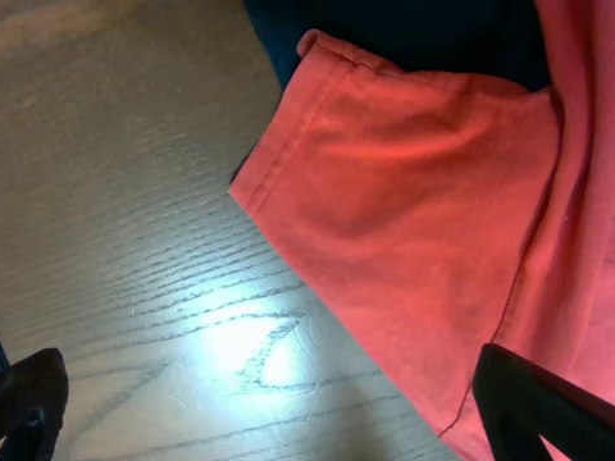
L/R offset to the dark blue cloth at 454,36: Right: 3.4 inches.
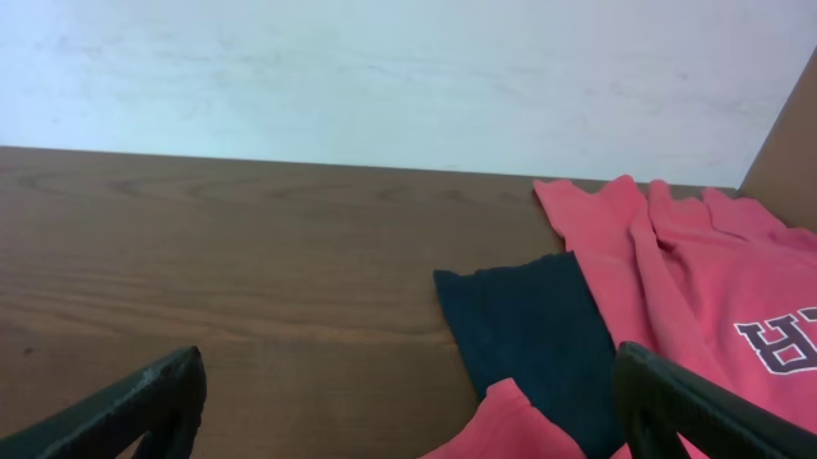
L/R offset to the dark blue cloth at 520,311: Right: 3.9 inches.
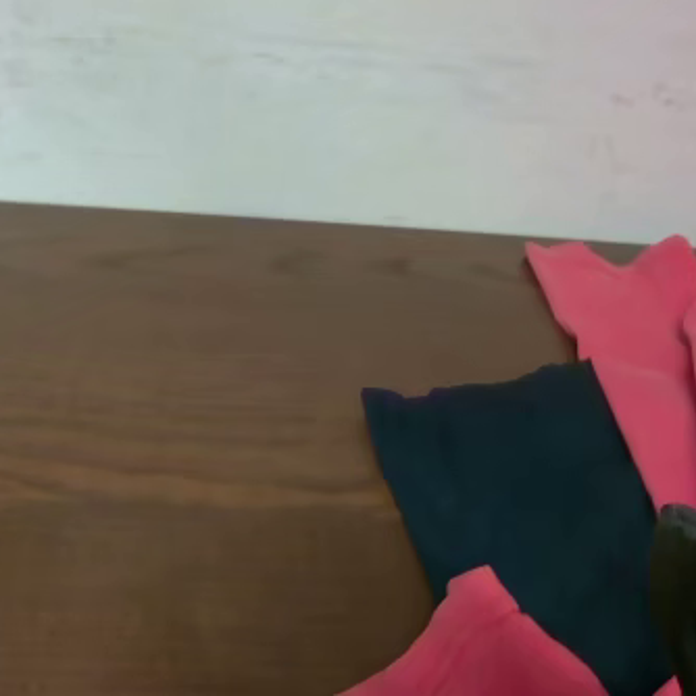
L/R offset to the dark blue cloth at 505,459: Right: 4.0 inches.
